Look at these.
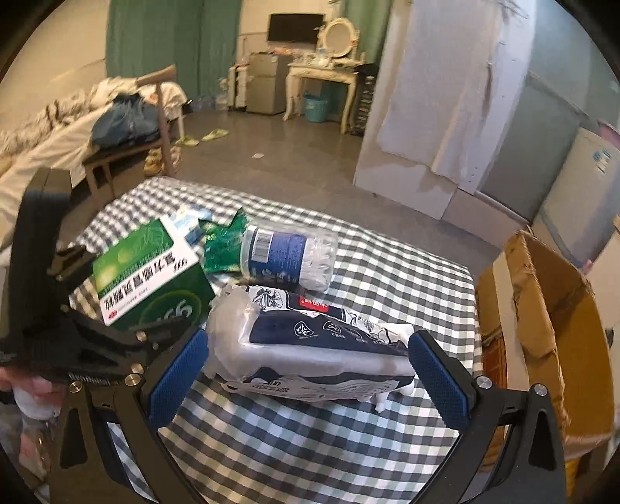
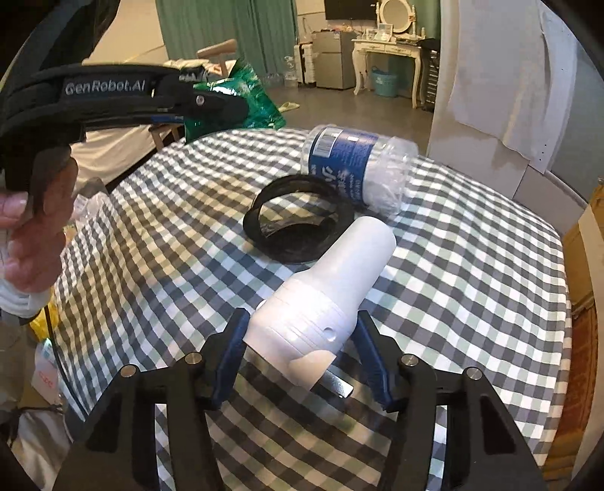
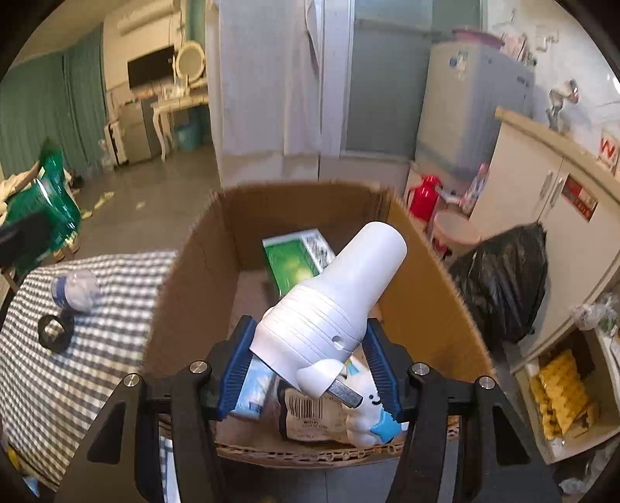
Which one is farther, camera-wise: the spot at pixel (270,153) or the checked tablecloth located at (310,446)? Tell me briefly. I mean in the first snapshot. The more distant is the spot at pixel (270,153).
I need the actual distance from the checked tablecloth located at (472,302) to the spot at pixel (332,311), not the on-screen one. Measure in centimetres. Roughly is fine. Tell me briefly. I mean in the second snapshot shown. Around 11 cm, point to point.
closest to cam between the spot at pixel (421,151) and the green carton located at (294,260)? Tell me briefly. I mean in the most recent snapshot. The green carton located at (294,260), it seems.
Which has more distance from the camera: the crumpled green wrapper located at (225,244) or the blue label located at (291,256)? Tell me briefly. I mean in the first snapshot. Probably the crumpled green wrapper.
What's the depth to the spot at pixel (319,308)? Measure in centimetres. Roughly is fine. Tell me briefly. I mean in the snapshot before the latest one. Somewhere near 9 cm.
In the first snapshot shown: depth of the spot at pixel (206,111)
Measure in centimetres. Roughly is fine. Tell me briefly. Its depth is about 265 cm.
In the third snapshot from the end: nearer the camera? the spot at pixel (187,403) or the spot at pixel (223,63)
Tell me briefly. The spot at pixel (187,403) is nearer the lens.
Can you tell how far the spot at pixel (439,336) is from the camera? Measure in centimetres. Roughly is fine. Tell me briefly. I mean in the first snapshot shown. It's about 22 cm away.
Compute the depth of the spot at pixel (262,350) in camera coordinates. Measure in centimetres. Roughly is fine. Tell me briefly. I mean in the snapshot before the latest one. It's about 9 cm away.
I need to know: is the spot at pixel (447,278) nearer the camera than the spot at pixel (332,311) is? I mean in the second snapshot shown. No
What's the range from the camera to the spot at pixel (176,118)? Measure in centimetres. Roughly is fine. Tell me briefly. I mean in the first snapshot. 164 cm.
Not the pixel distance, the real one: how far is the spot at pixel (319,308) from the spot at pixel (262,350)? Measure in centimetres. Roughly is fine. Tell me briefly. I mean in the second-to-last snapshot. It comes to 3 cm.
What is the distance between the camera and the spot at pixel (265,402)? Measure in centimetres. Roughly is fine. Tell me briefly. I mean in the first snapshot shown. Roughly 17 cm from the viewpoint.
